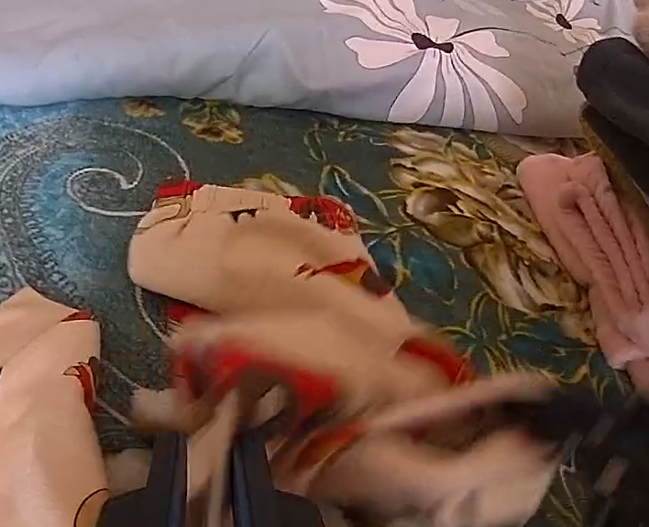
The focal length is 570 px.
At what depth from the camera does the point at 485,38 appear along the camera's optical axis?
50.1cm

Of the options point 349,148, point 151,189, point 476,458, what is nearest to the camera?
point 476,458

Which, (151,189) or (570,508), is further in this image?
(151,189)

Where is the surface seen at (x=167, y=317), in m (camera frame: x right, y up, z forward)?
(-0.076, -0.026, 0.263)

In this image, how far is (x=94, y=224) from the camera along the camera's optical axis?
0.953 feet

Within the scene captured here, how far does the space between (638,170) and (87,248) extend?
0.320m

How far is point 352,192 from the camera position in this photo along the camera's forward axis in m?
0.379

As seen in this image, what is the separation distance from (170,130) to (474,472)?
0.300 m

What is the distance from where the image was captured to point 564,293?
379 millimetres

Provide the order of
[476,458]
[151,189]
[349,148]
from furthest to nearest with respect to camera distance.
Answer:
[349,148], [151,189], [476,458]

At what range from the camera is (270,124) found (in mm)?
406

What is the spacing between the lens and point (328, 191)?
14.66 inches

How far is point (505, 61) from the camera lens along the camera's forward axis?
0.491 metres

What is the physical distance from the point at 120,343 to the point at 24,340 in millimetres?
49

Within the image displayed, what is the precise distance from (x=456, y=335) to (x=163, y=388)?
0.546ft

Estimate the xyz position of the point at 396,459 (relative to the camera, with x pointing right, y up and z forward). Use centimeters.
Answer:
(2.2, -5.5, 15.4)

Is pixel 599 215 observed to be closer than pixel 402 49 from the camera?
Yes

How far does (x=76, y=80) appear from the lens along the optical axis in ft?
1.119

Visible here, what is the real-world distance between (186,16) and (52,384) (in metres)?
0.310

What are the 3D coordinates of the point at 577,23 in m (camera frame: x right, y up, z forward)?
(0.392, 0.351, 0.724)

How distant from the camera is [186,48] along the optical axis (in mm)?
365

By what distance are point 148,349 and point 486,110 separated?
0.365 metres

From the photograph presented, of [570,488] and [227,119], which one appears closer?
[570,488]
